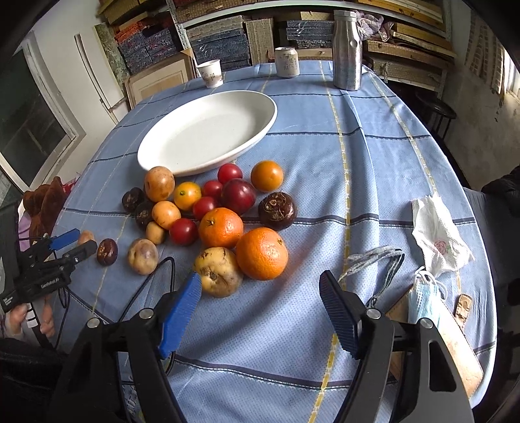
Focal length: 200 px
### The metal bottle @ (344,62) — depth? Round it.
approximately 12 inches

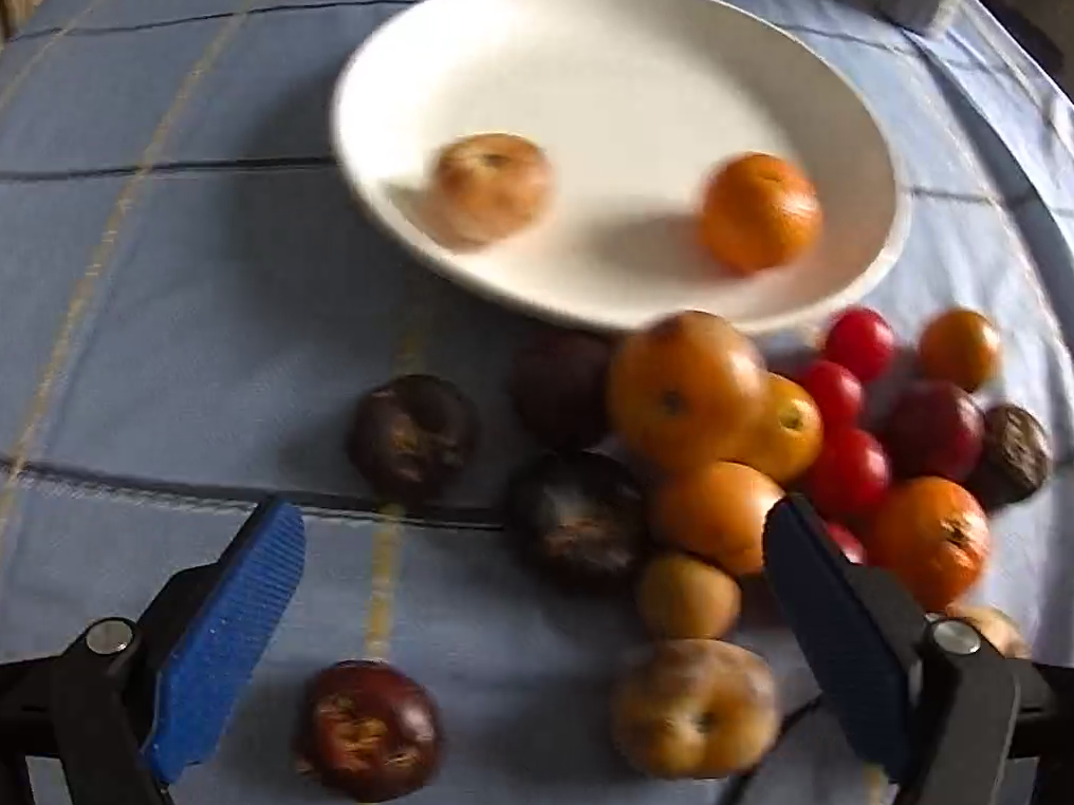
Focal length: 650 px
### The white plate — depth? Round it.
approximately 13 inches

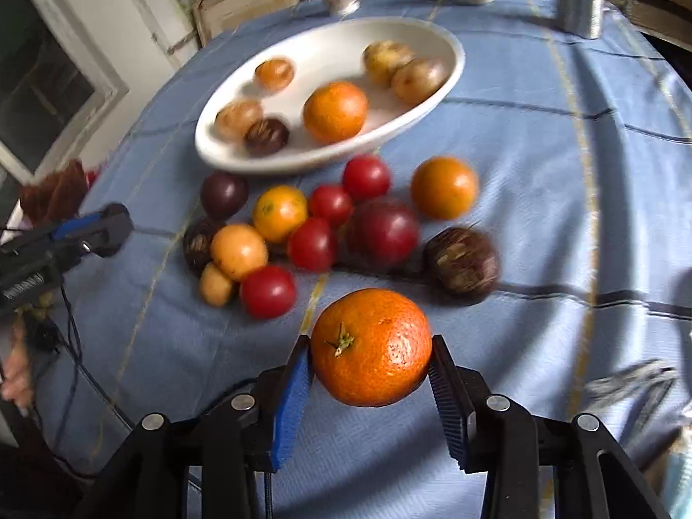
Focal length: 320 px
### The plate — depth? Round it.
approximately 12 inches

